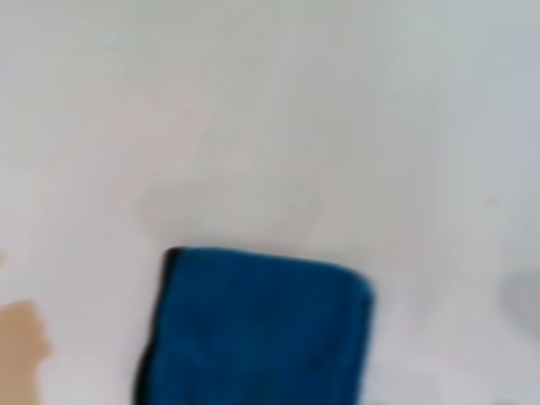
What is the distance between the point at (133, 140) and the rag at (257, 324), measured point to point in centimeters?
16.0
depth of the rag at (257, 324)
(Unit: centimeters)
27.5
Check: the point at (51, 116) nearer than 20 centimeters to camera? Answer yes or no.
No.
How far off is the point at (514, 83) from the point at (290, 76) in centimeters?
14.3
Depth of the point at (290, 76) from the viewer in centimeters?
35.5
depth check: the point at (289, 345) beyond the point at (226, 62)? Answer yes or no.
No.
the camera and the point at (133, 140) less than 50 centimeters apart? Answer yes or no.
Yes.
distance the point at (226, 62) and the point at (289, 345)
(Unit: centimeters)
20.8
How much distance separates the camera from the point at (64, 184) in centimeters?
34.4
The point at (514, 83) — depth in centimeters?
32.2
